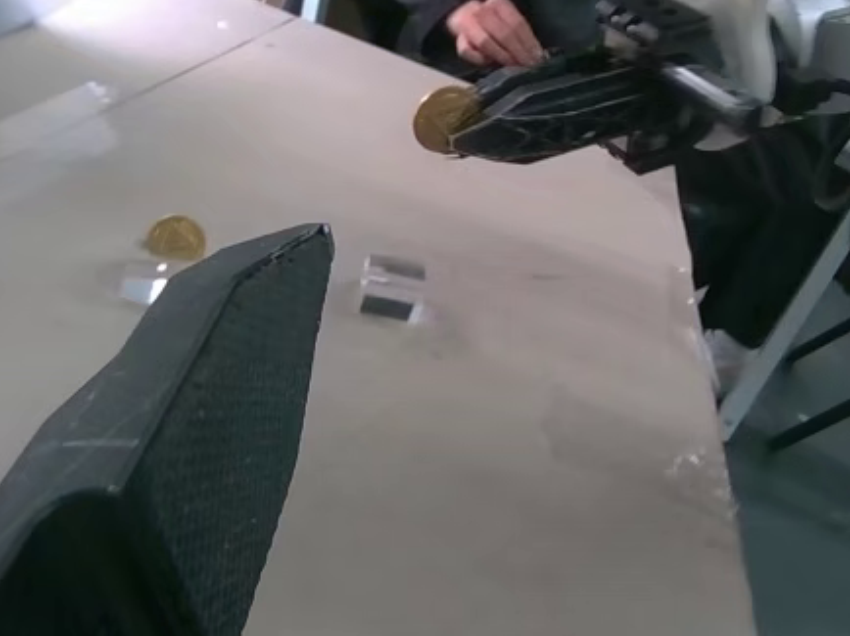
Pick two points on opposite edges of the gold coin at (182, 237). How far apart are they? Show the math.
Actual size ≈ 2.3 cm
Edges: (148, 234), (204, 240)
Size in pixels = √((204 - 148)² + (240 - 234)²) = 56 px
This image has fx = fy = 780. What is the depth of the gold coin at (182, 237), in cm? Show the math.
Distance = focal length · actual size / size in pixels = 780 · 2.3 / 56 = 32.0 cm
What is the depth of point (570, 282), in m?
0.43
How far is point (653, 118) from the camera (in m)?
0.30
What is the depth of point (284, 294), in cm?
8.6
